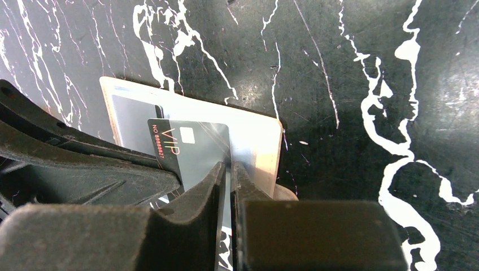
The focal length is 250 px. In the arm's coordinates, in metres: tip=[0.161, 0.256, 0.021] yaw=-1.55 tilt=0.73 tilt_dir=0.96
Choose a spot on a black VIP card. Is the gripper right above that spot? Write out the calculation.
Black VIP card: at (190, 142)
Where the gripper would land: (235, 160)
Error right in the image ≈ -0.028 m
Error up in the image ≈ 0.009 m
Image right, in the arm's axes = (cos(yaw), sin(yaw)) = (cos(-1.55), sin(-1.55)) = (0.021, -1.000)
Image up, in the arm's axes = (-sin(yaw), cos(yaw)) = (1.000, 0.021)
Move = error right · image right + error up · image up = -0.028 · (0.021, -1.000) + 0.009 · (1.000, 0.021) = (0.008, 0.028) m
New position = tip + move = (0.161, 0.256) + (0.008, 0.028) = (0.169, 0.284) m
Length of the move = √(0.008² + 0.028²) = 0.029 m
Lined up (within 0.02 m)? 0.029 ≥ 0.02, so no
